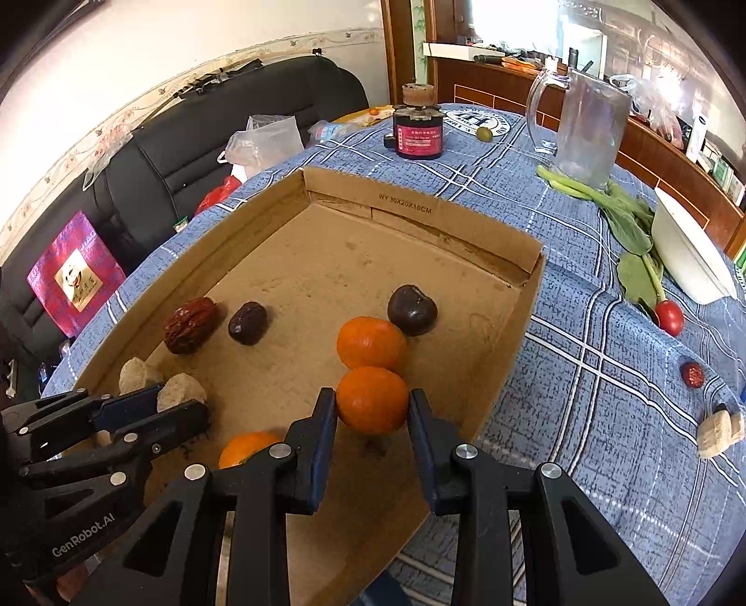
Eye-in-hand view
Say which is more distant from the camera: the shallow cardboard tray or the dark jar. the dark jar
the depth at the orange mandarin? 10.6 centimetres
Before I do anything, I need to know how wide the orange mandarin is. 2.8 centimetres
